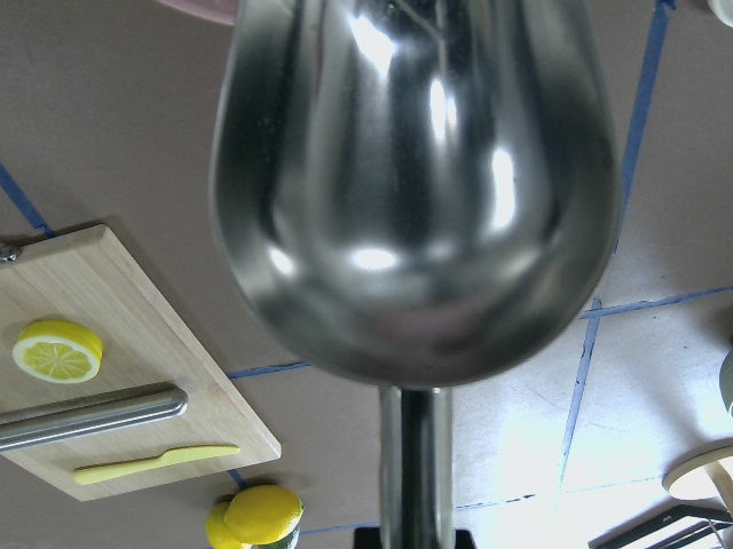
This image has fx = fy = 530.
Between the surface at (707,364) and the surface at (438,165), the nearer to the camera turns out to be the surface at (438,165).
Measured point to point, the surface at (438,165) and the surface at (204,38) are 24.2 cm apart.
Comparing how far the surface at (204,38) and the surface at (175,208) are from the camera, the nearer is the surface at (204,38).
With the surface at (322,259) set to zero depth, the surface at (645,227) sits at 31.5 cm.
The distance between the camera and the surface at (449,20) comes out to 7.9 cm.
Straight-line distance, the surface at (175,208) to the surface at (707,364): 53.9 cm.
